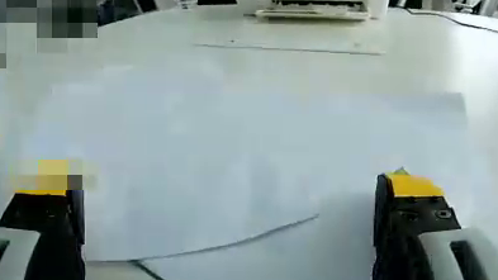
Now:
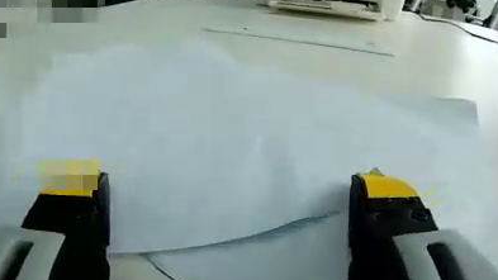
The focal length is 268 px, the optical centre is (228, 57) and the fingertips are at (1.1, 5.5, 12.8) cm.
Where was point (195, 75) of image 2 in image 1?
[184, 91]
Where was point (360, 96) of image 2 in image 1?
[347, 99]
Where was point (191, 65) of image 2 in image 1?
[180, 81]
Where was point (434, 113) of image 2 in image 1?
[422, 109]
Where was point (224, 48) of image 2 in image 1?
[212, 62]
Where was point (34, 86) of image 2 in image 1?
[31, 113]
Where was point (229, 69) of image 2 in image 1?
[217, 82]
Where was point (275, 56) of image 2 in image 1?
[262, 66]
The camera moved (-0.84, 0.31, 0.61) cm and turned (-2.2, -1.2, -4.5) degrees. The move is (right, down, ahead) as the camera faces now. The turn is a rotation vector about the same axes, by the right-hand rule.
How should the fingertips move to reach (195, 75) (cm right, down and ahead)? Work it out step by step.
In image 1: (184, 91)
Lens distortion: small
Corrected for the turn = (184, 91) rotated by (2.2, 1.2, 4.5) degrees = (188, 77)
Shift in x = 188 - 195 = -7 px, too small to triangulate
Estimated depth ≈ 25.5 cm
Right of the camera = (x - centre x) × depth / focal length = (195 - 228) × 25.5 / 268 = -3.1 cm
Down from the camera = (y - centre y) × depth / focal length = (75 - 57) × 25.5 / 268 = 1.7 cm
From the fingertips = (right, down, depth) - fingertips = (-3.1, 1.7, 25.5) - (1.1, 5.5, 12.8) = (-4.2, -3.8, 12.7) cm
Between the fingers? no
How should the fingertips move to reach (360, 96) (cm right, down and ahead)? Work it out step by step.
In image 1: (347, 99)
Lens distortion: too large to triangulate
Estimated depth ≈ 20.6 cm
Right of the camera ≈ 11.2 cm
Down from the camera ≈ 3.3 cm
From the fingertips = (right, down, depth) - fingertips = (11.2, 3.3, 20.6) - (1.1, 5.5, 12.8) = (10.1, -2.2, 7.8) cm
Between the fingers? no
